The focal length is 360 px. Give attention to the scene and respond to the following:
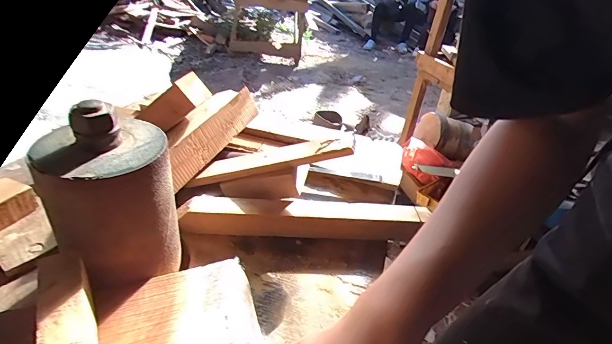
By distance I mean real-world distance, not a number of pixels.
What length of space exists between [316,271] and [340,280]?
1.09 inches

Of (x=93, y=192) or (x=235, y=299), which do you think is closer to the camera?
(x=93, y=192)

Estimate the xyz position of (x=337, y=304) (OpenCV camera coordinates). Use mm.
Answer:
(31, 133, 360)

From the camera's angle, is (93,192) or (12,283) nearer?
(93,192)

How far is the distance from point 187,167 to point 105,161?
182 mm

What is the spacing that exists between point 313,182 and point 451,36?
130.5cm

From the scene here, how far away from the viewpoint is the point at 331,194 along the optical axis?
0.519 m

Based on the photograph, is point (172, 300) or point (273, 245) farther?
point (273, 245)

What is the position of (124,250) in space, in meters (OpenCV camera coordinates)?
(-0.154, 0.067, 0.305)

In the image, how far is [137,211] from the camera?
0.971 ft

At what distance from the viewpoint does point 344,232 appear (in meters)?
0.430

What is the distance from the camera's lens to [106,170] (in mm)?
268

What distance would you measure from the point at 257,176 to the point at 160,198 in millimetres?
151

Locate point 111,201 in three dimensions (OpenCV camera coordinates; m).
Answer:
(-0.149, 0.023, 0.274)

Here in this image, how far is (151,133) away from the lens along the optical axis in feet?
1.058

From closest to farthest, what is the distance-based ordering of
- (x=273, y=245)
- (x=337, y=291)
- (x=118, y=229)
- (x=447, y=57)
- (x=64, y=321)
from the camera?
(x=64, y=321) < (x=118, y=229) < (x=337, y=291) < (x=273, y=245) < (x=447, y=57)

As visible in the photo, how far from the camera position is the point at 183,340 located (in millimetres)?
285

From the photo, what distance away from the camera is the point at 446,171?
153.7 cm

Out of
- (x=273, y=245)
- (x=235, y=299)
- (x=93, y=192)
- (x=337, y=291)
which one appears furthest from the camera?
(x=273, y=245)

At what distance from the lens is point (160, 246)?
0.333 m

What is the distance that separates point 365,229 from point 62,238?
0.303 metres

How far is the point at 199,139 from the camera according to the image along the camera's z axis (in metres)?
0.477

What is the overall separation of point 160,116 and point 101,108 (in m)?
0.217
